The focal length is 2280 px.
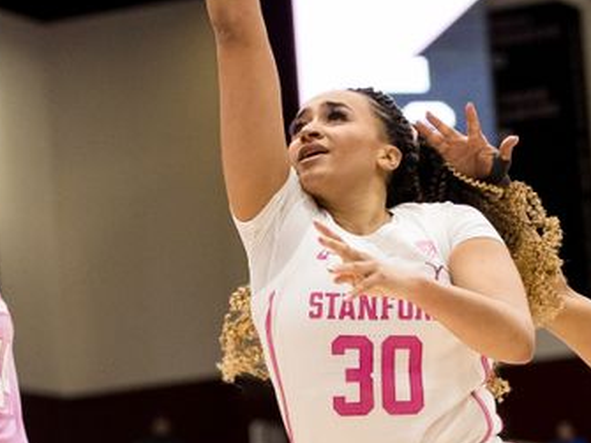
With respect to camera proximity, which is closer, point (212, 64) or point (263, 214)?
point (263, 214)

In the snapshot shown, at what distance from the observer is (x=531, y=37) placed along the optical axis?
65.5ft

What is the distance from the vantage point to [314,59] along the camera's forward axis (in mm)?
15587

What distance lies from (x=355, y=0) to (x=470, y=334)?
11.6 m

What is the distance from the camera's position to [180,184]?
77.3ft

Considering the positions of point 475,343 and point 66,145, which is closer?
point 475,343

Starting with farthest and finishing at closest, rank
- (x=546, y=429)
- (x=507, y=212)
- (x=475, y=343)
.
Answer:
(x=546, y=429) → (x=507, y=212) → (x=475, y=343)

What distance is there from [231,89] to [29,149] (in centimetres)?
1885

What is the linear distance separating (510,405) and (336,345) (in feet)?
60.5

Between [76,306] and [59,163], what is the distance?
1.55 metres

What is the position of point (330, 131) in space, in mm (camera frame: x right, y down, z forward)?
(76, -194, 4926)

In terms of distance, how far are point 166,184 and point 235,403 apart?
2.39m

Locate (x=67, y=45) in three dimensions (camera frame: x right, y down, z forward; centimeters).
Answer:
(-235, -182, 2358)

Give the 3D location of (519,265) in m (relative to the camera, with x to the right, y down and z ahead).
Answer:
(0.52, 0.10, 5.26)

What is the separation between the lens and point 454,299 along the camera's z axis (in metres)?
4.25

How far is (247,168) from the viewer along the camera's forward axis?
4.85m

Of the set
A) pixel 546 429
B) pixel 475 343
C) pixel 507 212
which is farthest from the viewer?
pixel 546 429

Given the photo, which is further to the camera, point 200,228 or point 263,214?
point 200,228

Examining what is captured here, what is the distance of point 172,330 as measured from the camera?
24.0 m

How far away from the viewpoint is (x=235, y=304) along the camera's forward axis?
5.28 meters

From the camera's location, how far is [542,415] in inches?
902

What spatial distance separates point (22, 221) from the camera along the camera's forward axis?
76.8 feet

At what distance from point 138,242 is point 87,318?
1017 mm
